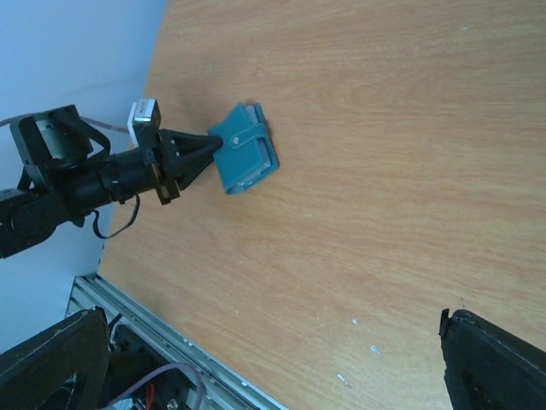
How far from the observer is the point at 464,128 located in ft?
1.029

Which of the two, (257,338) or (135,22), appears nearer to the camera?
(257,338)

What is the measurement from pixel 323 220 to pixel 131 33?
2.009 ft

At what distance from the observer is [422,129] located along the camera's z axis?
1.107ft

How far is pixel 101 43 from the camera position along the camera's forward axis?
70.5cm

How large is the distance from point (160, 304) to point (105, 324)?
496 millimetres

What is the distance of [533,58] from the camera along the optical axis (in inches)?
11.34

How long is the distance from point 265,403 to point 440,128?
1.110 ft

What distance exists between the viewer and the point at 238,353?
0.440 m

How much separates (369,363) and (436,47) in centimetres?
29.9

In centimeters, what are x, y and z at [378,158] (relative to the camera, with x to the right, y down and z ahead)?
(10.4, -4.6, 36.2)

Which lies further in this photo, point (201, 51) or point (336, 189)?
point (201, 51)

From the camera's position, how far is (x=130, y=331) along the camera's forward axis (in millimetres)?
579

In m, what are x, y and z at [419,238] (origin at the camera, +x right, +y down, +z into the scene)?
(0.129, 0.030, 0.324)

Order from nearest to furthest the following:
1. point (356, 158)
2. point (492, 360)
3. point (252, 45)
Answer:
point (492, 360), point (356, 158), point (252, 45)

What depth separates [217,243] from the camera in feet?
1.630

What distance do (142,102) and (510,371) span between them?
1.668 feet

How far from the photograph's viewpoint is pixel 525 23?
0.295 meters

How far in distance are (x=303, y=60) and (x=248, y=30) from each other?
133mm

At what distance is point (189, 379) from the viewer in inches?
19.03

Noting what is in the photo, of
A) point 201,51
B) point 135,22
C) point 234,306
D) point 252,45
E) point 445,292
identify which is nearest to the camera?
point 445,292

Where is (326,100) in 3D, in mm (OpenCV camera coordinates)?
(61, -118, 415)

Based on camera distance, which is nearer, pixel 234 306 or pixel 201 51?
pixel 234 306
